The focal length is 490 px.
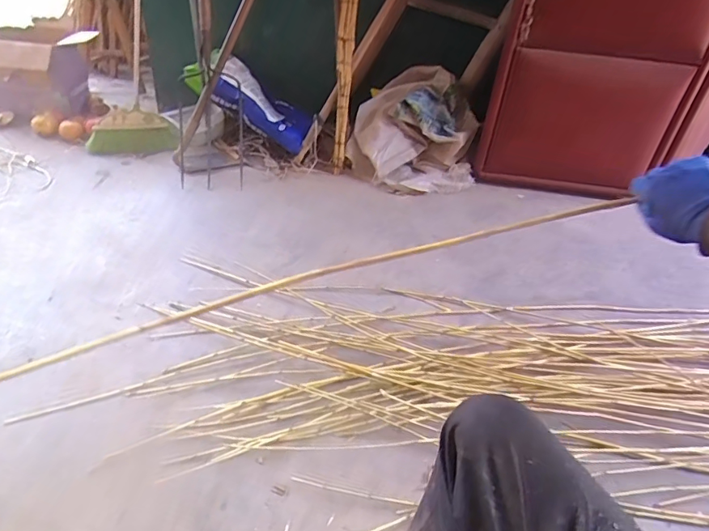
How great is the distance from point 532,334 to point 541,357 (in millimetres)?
83

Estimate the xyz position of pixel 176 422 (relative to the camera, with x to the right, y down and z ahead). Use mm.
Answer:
(-373, 329, 1022)

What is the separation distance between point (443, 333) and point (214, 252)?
2.410 ft

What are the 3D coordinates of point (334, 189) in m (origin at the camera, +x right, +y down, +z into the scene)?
(-0.075, -0.289, 1.838)

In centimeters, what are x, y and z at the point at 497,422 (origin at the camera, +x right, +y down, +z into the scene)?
(15.8, 17.4, 54.0)

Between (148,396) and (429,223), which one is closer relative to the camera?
(148,396)

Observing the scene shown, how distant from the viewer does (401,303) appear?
137.0 centimetres

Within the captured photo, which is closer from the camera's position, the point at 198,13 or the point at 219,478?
the point at 219,478

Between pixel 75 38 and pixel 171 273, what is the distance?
1.390 meters

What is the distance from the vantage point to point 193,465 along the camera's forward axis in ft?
3.109

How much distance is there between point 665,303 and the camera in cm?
141.6

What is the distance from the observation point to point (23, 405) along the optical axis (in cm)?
102.8

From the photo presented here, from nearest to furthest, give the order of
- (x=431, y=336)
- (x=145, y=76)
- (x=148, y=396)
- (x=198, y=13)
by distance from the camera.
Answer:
(x=148, y=396) → (x=431, y=336) → (x=198, y=13) → (x=145, y=76)

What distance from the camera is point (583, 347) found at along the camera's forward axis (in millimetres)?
1232

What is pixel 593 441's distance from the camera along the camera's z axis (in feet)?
3.349

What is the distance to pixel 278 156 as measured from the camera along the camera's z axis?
1.946m

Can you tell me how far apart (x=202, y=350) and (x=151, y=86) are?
1.776 m

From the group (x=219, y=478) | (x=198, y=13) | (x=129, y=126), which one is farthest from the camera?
(x=129, y=126)

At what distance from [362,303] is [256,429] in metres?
0.482

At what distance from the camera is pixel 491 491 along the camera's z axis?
52.2 centimetres

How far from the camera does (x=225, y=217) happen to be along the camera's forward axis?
1641 millimetres

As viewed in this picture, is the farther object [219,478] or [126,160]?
[126,160]

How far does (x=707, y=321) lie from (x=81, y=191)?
2002 mm
